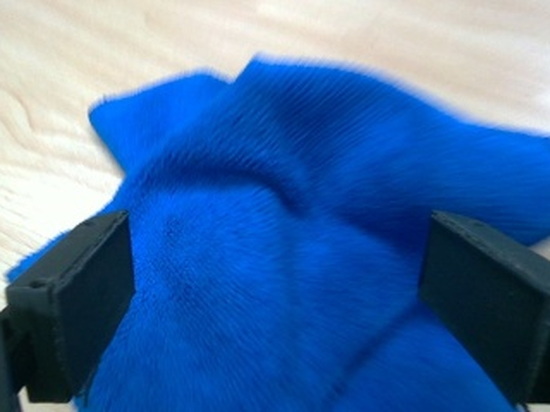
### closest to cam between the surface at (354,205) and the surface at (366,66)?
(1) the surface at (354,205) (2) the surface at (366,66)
1

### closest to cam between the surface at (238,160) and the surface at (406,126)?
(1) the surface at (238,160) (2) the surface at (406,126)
2

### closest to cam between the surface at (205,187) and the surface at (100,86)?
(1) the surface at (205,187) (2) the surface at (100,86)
1

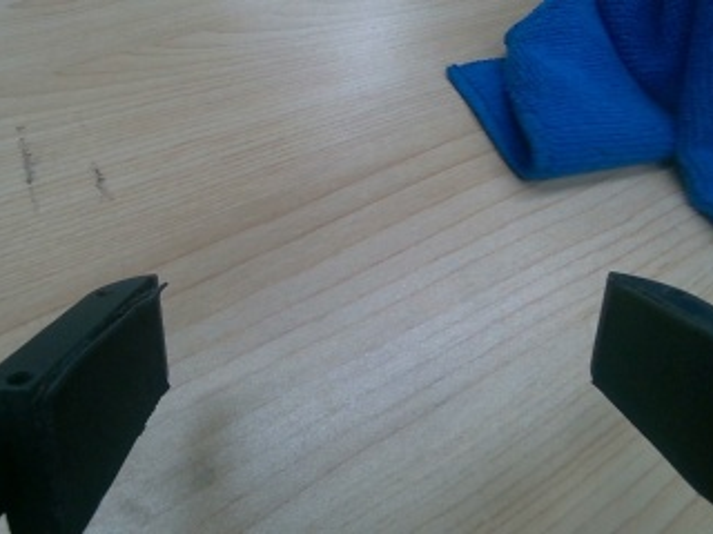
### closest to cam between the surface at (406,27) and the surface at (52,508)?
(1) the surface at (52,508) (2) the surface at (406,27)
1

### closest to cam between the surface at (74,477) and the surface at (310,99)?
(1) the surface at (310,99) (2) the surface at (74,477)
2

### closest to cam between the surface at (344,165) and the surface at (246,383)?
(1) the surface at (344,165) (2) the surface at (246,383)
2

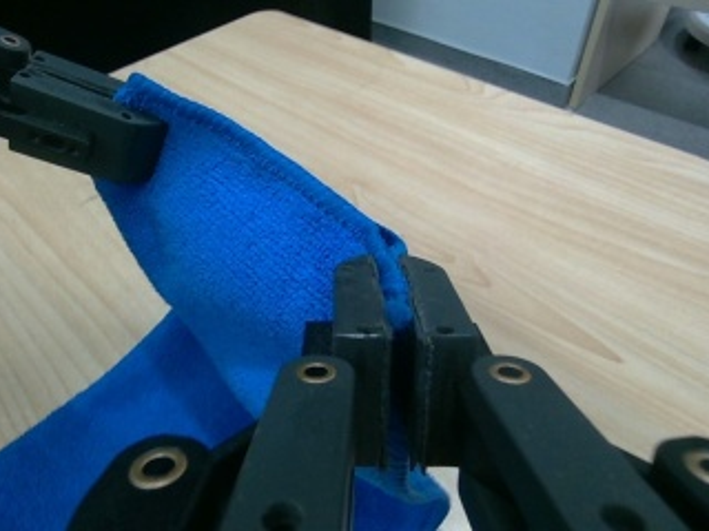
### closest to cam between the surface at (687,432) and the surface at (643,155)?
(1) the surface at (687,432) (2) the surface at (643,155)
1

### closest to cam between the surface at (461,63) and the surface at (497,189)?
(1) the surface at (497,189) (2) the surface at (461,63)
1

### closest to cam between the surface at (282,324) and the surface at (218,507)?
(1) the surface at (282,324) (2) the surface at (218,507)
2

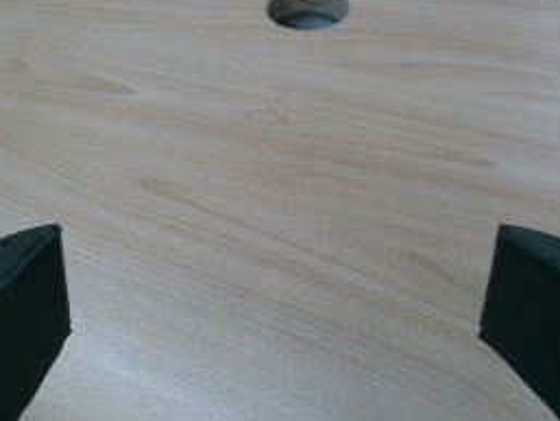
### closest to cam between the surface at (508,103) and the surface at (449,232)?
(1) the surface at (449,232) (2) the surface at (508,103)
1

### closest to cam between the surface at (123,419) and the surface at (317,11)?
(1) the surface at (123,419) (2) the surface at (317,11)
1

